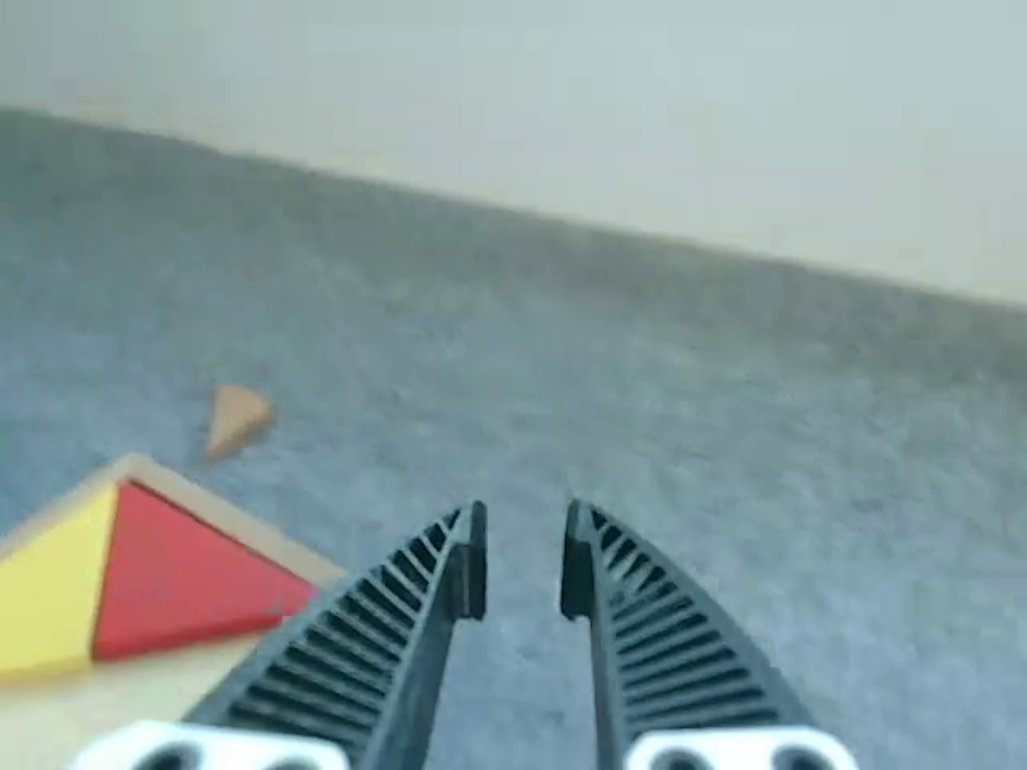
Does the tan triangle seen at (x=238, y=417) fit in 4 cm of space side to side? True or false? True
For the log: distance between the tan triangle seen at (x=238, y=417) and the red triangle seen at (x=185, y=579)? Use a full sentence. Taking depth into account, the tan triangle seen at (x=238, y=417) and the red triangle seen at (x=185, y=579) are 8.1 cm apart.
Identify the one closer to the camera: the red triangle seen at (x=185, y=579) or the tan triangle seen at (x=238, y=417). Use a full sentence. Comparing the red triangle seen at (x=185, y=579) with the tan triangle seen at (x=238, y=417), the nearer to the camera is the red triangle.
